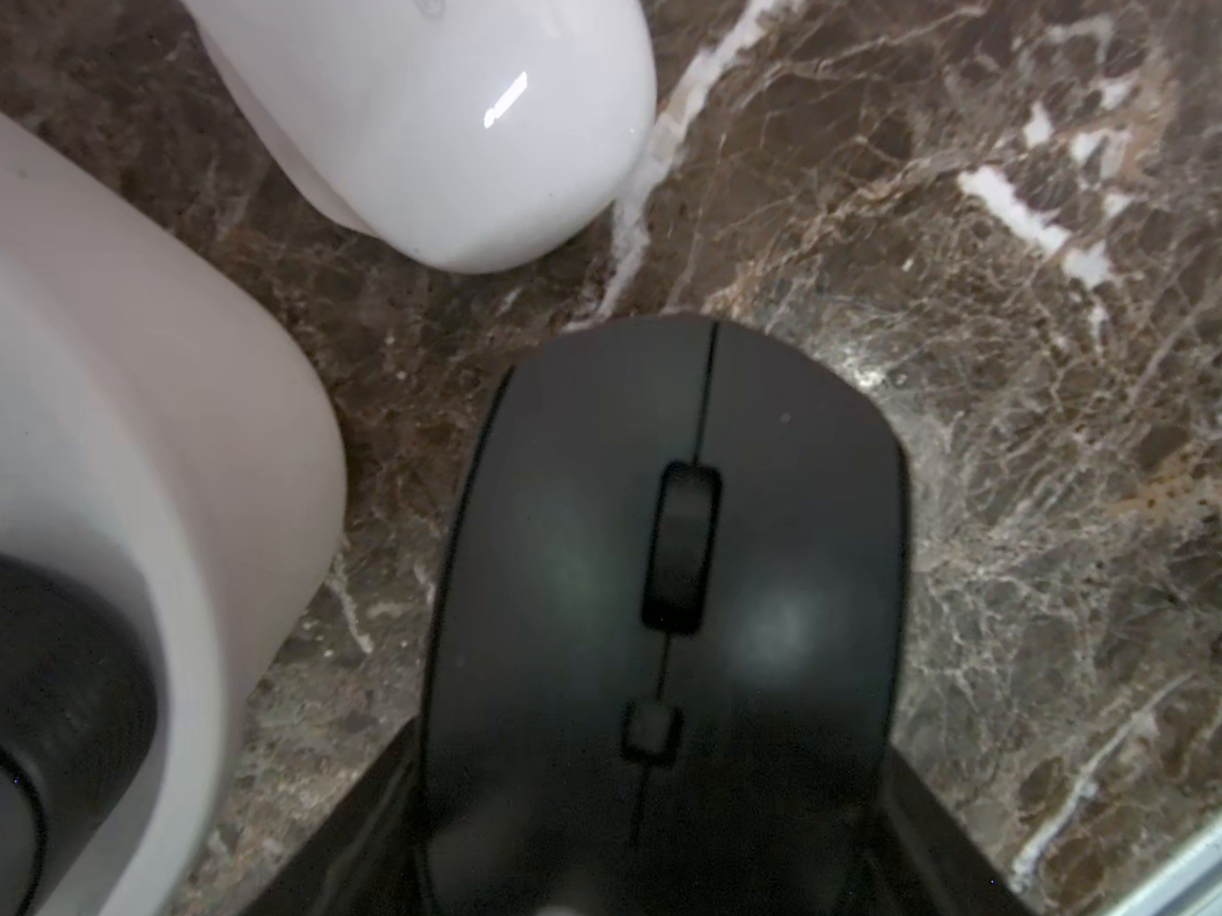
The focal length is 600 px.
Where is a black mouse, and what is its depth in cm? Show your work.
Location: (670, 598)
Endpoints: (436, 617), (897, 656)
Span in the image = sqrt((897 - 436)^2 + (656 - 617)^2) = 463 px
Physical span ≈ 5.0 cm
Distance from the camera = focal length * physical span / span in the image = 600 * 5.0 / 463 = 6.5 cm
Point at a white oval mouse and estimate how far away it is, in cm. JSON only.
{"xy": [421, 19], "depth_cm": 8.0}
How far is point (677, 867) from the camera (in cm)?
6.4
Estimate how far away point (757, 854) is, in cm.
6.4
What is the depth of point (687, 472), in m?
0.064
